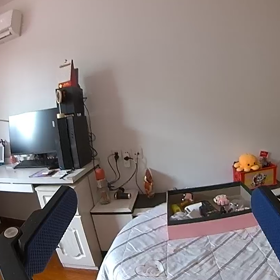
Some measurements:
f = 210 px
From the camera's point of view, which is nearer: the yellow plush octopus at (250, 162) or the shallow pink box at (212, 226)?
shallow pink box
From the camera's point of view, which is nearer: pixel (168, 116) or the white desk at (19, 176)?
white desk at (19, 176)
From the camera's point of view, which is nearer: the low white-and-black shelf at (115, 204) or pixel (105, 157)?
low white-and-black shelf at (115, 204)
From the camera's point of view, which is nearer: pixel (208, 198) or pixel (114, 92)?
pixel (208, 198)
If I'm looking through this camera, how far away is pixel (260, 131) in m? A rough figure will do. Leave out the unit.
1.5
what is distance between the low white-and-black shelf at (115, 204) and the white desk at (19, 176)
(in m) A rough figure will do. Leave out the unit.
0.7
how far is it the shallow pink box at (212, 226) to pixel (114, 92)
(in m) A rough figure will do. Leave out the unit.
1.4
